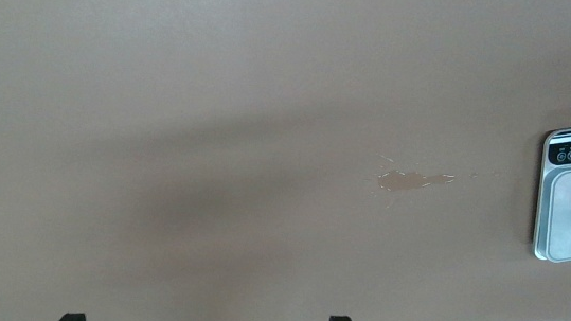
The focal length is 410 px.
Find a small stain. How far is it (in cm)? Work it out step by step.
Position in the image: (395, 180)
Opposite edges: (378, 180), (452, 180)
Size in the image = 452 − 378 = 74 px
Physical size ≈ 11.1 cm
Distance = focal length × physical size / size in the image = 410 × 11.1 / 74 = 61.5 cm
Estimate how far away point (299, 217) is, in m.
0.595
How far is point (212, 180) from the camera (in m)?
0.570
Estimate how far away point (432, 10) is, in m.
0.518
